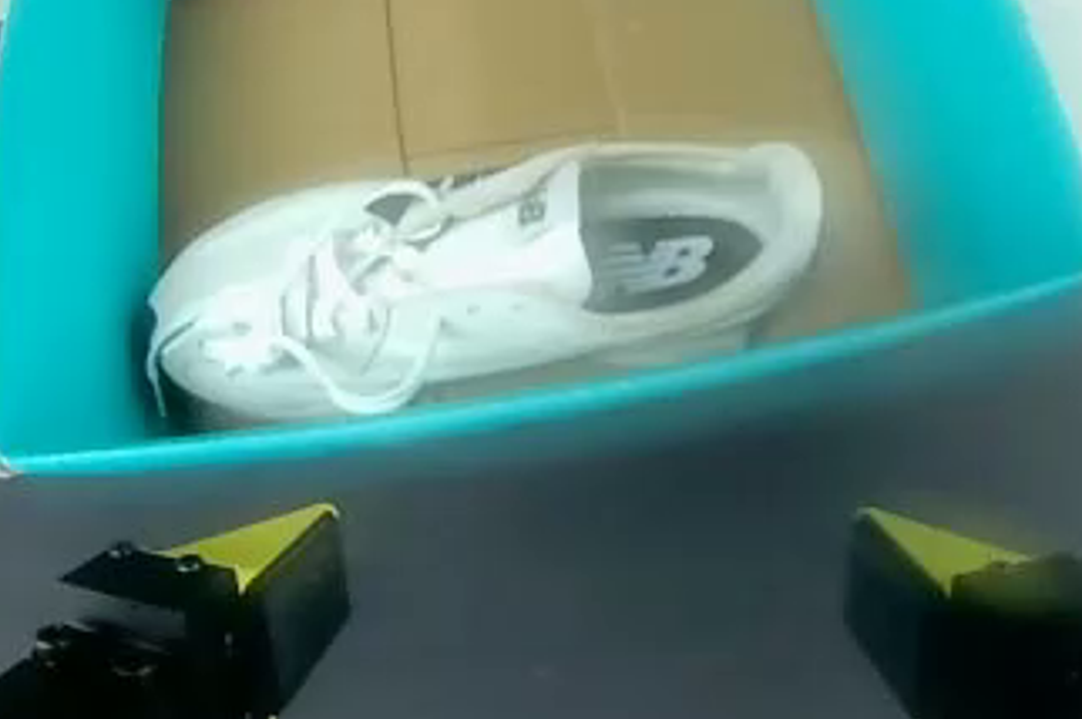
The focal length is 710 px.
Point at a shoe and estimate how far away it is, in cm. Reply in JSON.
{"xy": [347, 297], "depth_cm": 25.4}
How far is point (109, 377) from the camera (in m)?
0.24
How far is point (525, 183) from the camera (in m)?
0.25
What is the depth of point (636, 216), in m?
0.29
